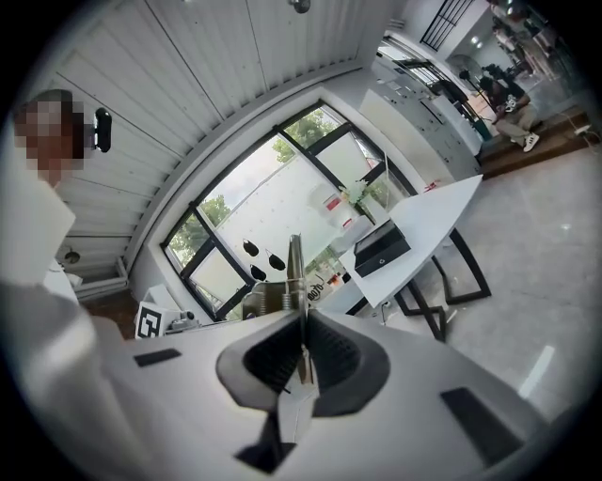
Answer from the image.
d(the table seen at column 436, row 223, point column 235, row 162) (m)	2.35
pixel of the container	column 380, row 248
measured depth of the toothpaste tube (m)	Not in this picture
